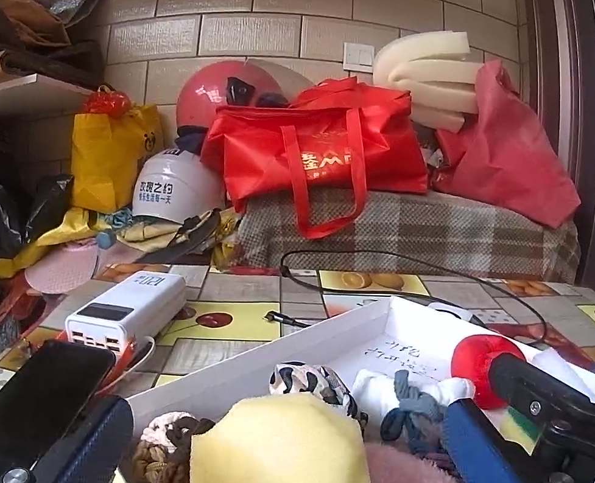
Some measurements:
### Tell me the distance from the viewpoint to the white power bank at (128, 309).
31.2 cm

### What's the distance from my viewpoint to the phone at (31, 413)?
18.1 cm

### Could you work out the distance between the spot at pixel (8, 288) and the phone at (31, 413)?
77.2 cm

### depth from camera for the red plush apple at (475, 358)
24.6 cm

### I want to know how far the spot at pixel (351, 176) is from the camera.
61.6 cm

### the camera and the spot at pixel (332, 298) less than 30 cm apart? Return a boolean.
False

